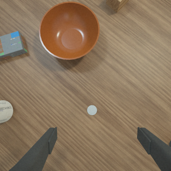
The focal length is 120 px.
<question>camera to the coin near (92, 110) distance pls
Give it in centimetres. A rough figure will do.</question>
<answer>30 centimetres</answer>
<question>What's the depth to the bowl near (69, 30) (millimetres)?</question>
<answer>318 millimetres</answer>
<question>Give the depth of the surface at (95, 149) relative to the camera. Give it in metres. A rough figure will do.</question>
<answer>0.29 metres</answer>
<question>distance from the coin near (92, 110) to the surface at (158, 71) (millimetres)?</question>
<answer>187 millimetres</answer>
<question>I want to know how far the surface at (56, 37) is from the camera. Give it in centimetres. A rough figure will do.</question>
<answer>31 centimetres</answer>
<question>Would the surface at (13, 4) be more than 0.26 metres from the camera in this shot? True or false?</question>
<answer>True</answer>
